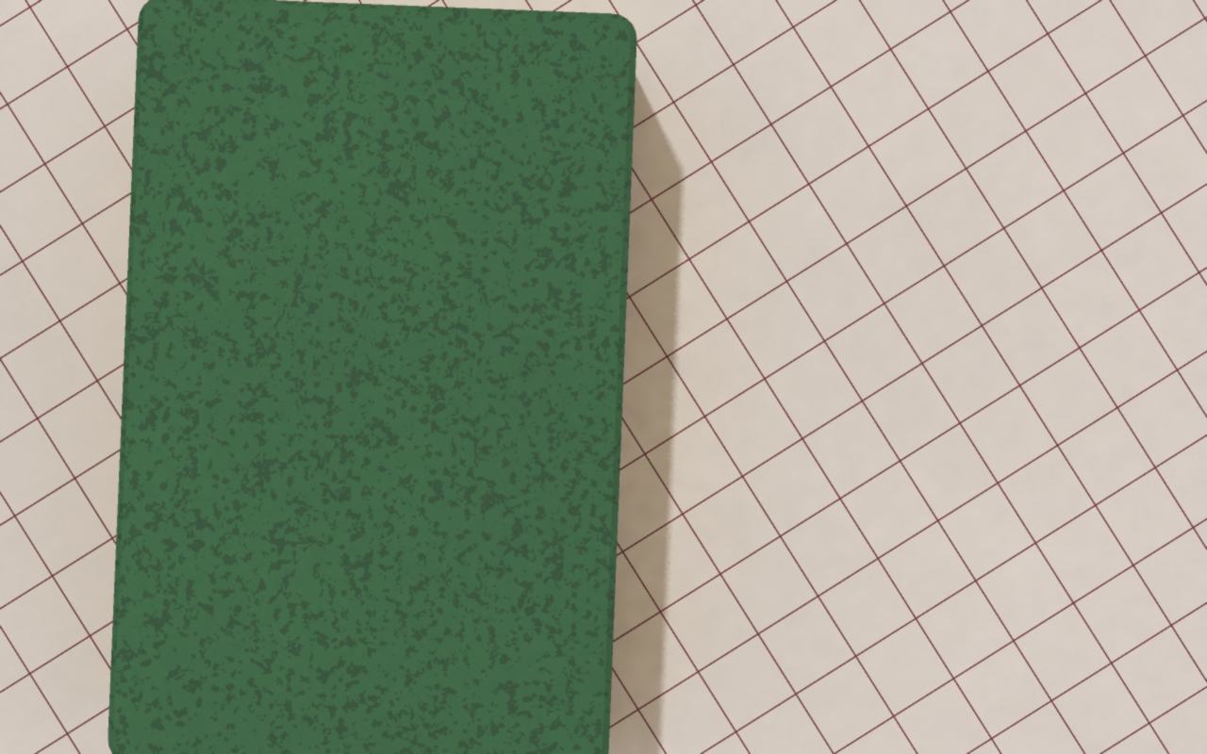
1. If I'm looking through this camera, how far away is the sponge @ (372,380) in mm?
348 millimeters.
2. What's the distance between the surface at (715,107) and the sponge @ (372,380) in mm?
80 millimeters.
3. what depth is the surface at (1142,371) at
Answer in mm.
388 millimeters.
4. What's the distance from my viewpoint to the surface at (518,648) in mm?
347 millimeters.
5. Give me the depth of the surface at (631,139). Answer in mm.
349 millimeters.
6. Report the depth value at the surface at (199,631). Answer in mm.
347 millimeters.
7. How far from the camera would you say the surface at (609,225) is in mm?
348 millimeters.
